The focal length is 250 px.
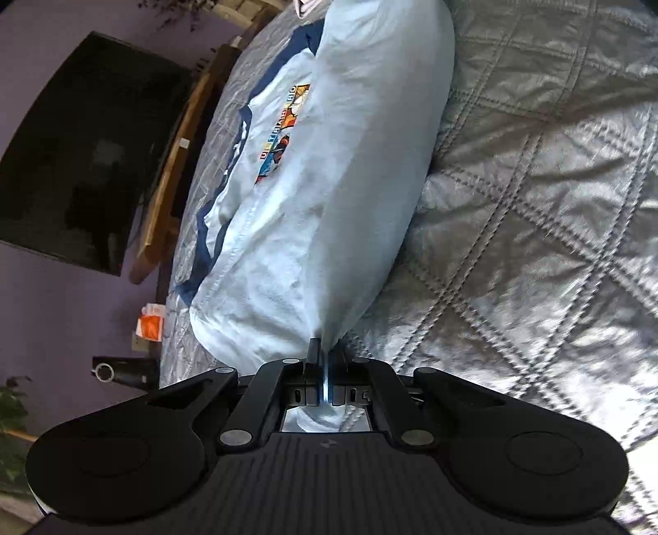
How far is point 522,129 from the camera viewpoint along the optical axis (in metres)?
0.082

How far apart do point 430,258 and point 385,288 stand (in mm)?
28

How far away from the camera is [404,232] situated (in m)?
0.123

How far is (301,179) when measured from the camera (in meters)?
0.177

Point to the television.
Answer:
(82, 152)

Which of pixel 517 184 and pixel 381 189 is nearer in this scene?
pixel 517 184

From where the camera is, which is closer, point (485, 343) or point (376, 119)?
point (485, 343)

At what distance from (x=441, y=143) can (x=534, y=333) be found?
0.099 m

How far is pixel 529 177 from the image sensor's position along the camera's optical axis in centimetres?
7.9

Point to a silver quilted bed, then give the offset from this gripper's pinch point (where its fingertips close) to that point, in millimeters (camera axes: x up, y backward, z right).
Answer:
(534, 205), offset (59, 54, 75)

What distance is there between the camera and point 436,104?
0.377ft

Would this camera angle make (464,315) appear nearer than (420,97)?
Yes

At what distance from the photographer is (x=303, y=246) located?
6.55 inches

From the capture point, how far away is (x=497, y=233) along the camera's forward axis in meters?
0.087

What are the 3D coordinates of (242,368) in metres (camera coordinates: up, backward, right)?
(-0.071, -0.182, -0.064)

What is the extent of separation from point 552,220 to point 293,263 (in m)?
0.143

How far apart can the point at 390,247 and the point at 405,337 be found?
0.042 metres

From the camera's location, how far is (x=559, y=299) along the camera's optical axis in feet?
0.212

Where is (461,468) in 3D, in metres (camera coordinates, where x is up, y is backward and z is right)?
(-0.041, -0.041, 0.028)
